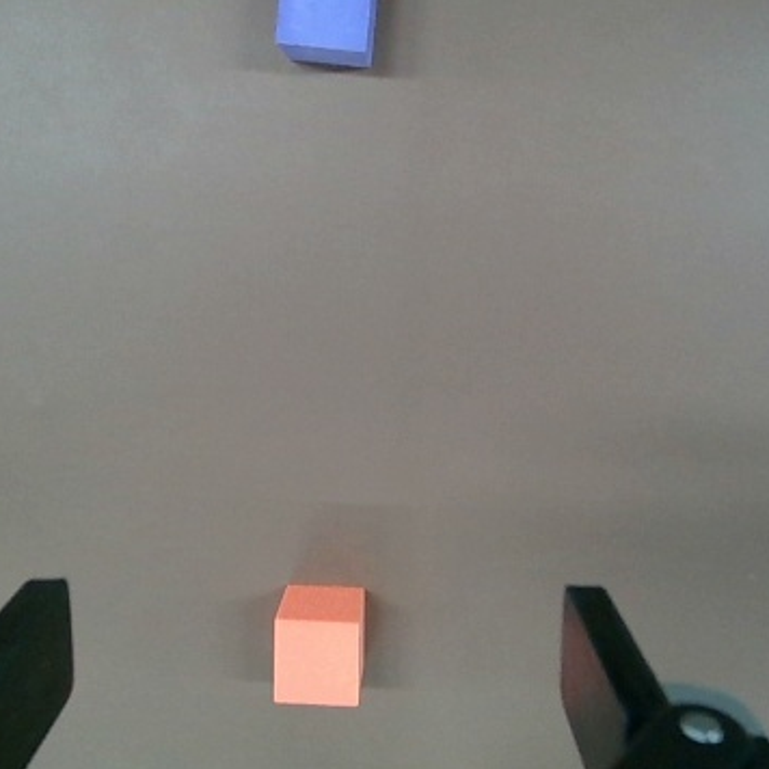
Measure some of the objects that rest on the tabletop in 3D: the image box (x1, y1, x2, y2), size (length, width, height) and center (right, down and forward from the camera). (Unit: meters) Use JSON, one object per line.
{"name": "orange cube", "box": [274, 585, 365, 706], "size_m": [0.067, 0.058, 0.054], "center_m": [-0.046, 0.188, 0.642]}

